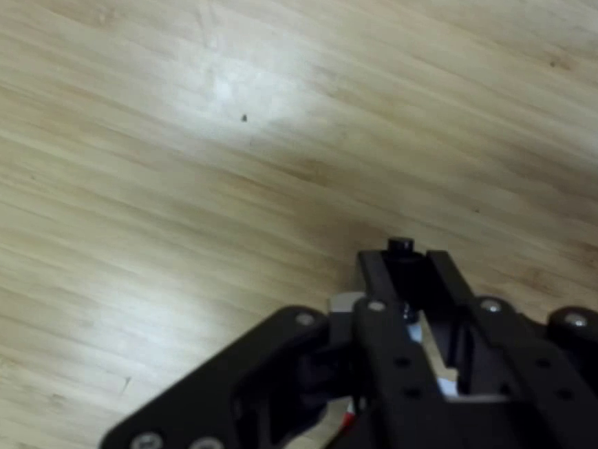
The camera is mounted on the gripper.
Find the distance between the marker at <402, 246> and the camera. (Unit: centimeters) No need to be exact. 17 cm.
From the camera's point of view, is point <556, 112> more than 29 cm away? No.
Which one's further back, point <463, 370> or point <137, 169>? Point <137, 169>.
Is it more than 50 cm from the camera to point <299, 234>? No.
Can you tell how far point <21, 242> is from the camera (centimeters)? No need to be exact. 18 cm.
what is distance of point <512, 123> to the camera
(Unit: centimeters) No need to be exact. 18 cm.
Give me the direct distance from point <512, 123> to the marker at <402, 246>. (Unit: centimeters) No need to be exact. 6 cm.
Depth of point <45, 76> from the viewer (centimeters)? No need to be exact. 17 cm.
